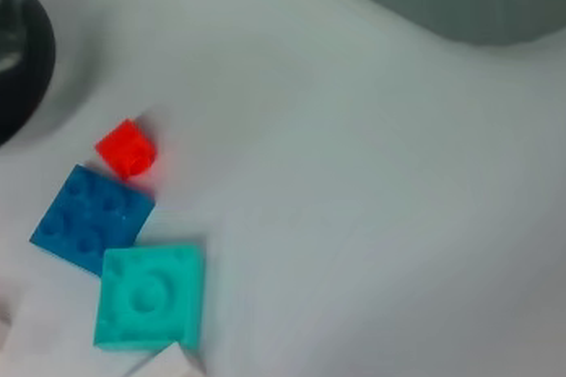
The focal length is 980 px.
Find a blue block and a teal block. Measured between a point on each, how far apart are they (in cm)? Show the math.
Blue block: pixel (98, 213), depth ~ 33.4 cm
Teal block: pixel (152, 288), depth ~ 31.5 cm
Offset in the image plane ~ 3.0 cm
Depth offset = 33.4 - 31.5 = 1.9 cm
Distance = sqrt(offset in the image plane**2 + depth offset**2) = sqrt(3.0**2 + 1.9**2) = 3.6 cm
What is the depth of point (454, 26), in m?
0.312
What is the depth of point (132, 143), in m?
0.339
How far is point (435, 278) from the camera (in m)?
0.299
